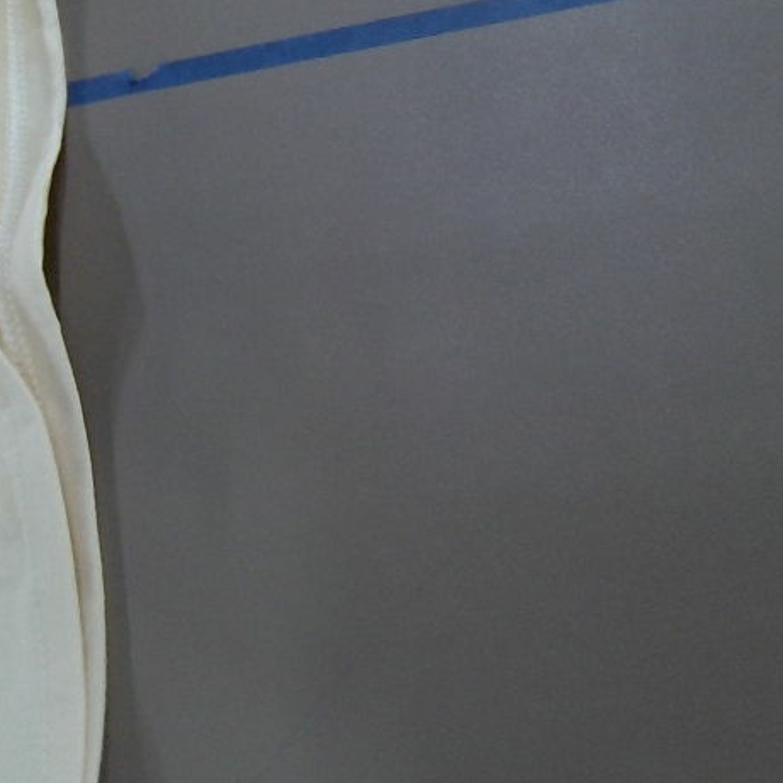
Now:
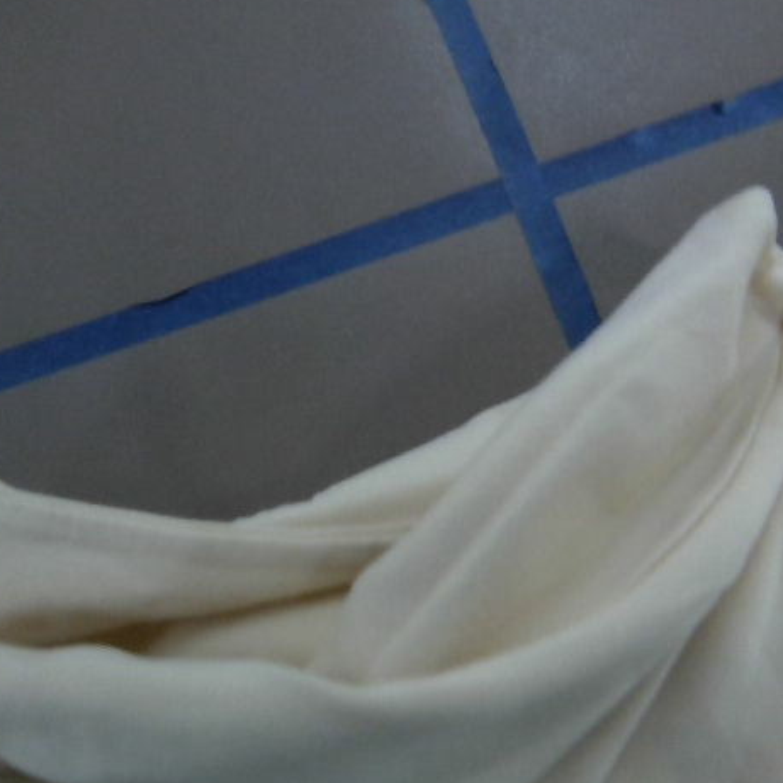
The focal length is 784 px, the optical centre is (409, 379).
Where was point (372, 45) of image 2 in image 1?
out of view
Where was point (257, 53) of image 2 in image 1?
out of view
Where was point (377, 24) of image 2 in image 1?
out of view
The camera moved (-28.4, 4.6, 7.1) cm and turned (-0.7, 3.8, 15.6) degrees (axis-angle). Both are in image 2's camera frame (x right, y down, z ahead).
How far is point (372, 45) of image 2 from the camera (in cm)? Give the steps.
Same point in image 1: out of view, so can't triangulate
Depth ~ 21.3 cm
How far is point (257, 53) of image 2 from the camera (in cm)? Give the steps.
Same point in image 1: out of view, so can't triangulate
Depth ~ 21.6 cm
